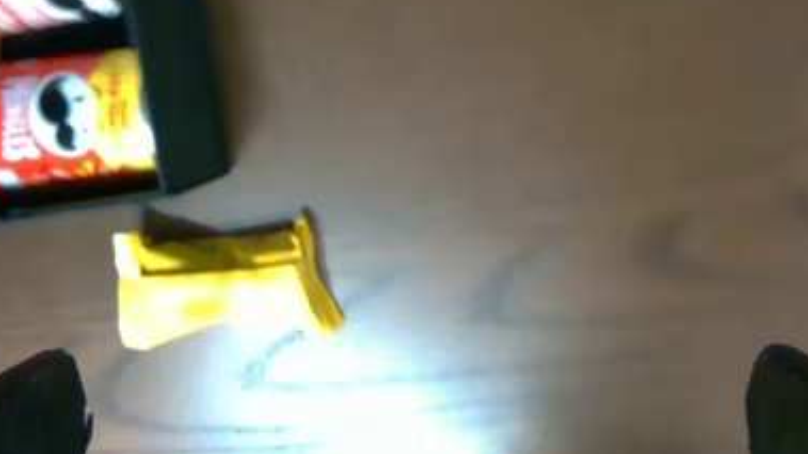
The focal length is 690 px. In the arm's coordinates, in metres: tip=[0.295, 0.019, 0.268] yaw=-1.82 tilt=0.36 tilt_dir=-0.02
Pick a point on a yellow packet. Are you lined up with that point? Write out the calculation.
Yellow packet: at (201, 282)
Going straight down, the gripper lands at: (453, 173)
Gap right in the picture ≈ -0.130 m
Gap up in the picture ≈ -0.055 m
Picture right, in the arm's axes = (cos(yaw), sin(yaw)) = (cos(-1.82), sin(-1.82)) = (-0.247, -0.969)
Picture up, in the arm's axes = (-sin(yaw), cos(yaw)) = (0.969, -0.247)
Move = gap right × picture right + gap up × picture up = -0.130 × (-0.247, -0.969) + (-0.055) × (0.969, -0.247) = (-0.021, 0.140) m
Target = tip + move = (0.295, 0.019) + (-0.021, 0.140) = (0.274, 0.159) m
Length of the move = √((-0.021)² + 0.140²) = 0.142 m
Lined up (within 0.02 m)? 0.142 ≥ 0.02, so no
